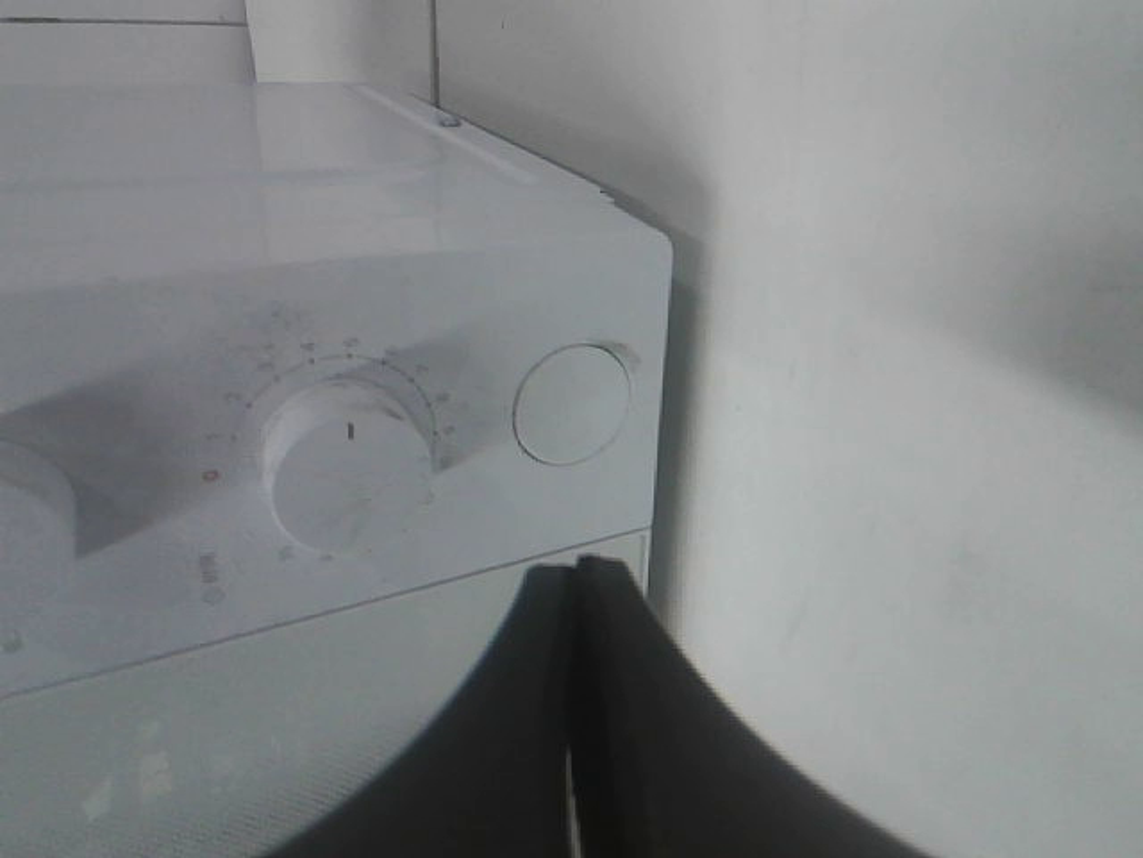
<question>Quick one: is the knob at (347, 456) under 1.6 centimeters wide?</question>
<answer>no</answer>
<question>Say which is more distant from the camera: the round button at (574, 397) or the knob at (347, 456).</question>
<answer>round button</answer>
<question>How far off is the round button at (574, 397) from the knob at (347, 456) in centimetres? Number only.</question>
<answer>6.5</answer>
